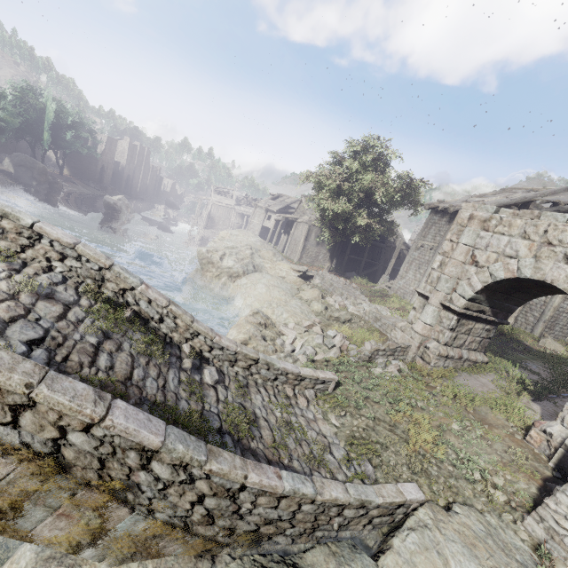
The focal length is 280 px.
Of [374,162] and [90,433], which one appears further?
[374,162]

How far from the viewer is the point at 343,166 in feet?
85.1

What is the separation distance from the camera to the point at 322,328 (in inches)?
547

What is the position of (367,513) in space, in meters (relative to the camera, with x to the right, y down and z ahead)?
(1.58, 4.32, 5.34)

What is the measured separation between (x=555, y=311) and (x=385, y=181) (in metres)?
13.9

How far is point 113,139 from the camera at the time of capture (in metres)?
59.9

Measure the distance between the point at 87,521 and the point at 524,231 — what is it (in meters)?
12.3

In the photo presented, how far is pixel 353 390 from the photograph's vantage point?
924 cm

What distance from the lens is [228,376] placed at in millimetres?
7355

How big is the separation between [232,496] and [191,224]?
58.3 metres

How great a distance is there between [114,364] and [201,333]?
8.23 ft

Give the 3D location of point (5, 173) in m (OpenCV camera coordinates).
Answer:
(-33.71, -13.39, 34.41)

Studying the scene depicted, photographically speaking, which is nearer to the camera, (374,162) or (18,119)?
(374,162)

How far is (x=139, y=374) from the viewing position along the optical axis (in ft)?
16.4

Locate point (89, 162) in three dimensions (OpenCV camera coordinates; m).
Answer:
(-39.23, -24.39, 57.19)

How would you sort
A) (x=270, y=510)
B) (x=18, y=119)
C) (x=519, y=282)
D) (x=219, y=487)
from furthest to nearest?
(x=18, y=119) → (x=519, y=282) → (x=270, y=510) → (x=219, y=487)

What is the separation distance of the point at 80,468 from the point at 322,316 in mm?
12608

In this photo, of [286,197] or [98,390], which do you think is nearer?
[98,390]

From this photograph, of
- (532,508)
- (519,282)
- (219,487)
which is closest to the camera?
(219,487)

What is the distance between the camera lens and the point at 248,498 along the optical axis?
4238 mm

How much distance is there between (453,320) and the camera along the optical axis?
34.4 ft

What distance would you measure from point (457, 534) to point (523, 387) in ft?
24.2

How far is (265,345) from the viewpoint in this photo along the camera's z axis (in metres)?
10.7
